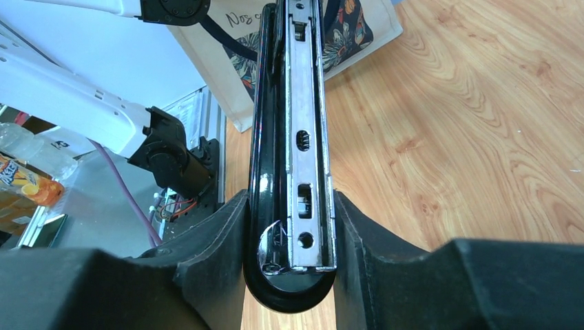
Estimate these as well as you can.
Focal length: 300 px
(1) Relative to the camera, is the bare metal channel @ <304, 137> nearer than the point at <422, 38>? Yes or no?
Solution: yes
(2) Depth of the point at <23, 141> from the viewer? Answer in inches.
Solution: Depth: 27.8 in.
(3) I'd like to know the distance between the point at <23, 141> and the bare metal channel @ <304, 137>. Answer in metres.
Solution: About 0.866 m.
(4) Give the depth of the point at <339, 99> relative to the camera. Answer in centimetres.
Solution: It's about 48.6 cm away.
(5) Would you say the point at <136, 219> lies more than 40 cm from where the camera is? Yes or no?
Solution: yes
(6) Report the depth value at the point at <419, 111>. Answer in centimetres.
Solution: Around 40.2 cm.
